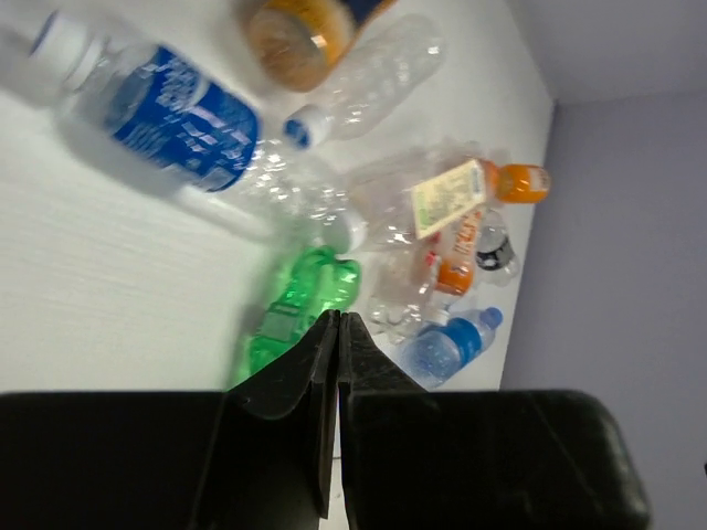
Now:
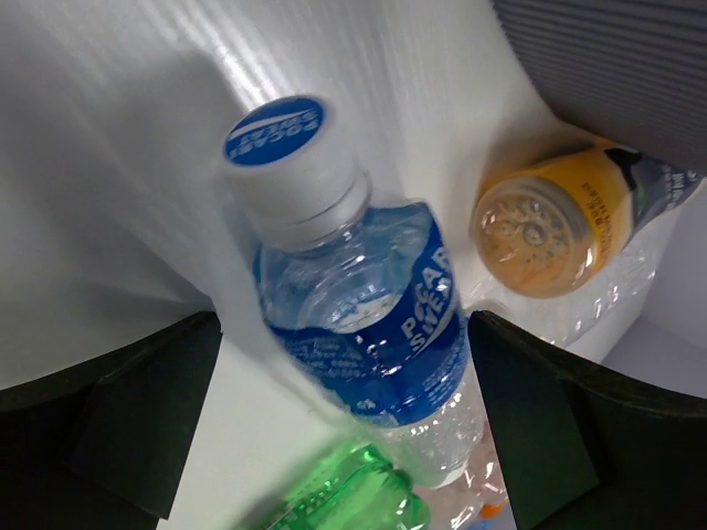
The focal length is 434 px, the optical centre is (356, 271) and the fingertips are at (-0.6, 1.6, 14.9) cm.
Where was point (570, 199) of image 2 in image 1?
[287, 12]
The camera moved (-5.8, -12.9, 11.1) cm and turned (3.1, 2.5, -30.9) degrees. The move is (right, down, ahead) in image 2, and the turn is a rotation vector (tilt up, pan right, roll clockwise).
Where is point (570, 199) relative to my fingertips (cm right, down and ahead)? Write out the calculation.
Match in image 1: (287, 12)
Lens distortion: small
With the camera's turn undone = (287, 12) rotated by (-3.1, -2.5, 30.9) degrees = (404, 38)
Shift in x = 404 − 570 = -166 px
Pixels from centre = 404 − 356 = 48 px
Depth = (focal length × move right − pixels from centre × move ahead) / shift = (434 × (-5.8) − 48 × 11.1) / (-166) = (-2517.2 − 532.8) / (-166) = -3050 / (-166) = 18.4 cm
Right of the camera = (x − centre x) × depth / focal length = (570 − 356) × 18.4 / 434 = 9.1 cm
Down from the camera = (y − centre y) × depth / focal length = (199 − 271) × 18.4 / 434 = -3.1 cm
Offset = (right, down, depth) − fingertips = (9.1, -3.1, 18.4) − (-0.6, 1.6, 14.9) = (9.7, -4.7, 3.5) cm
Between the fingers? no
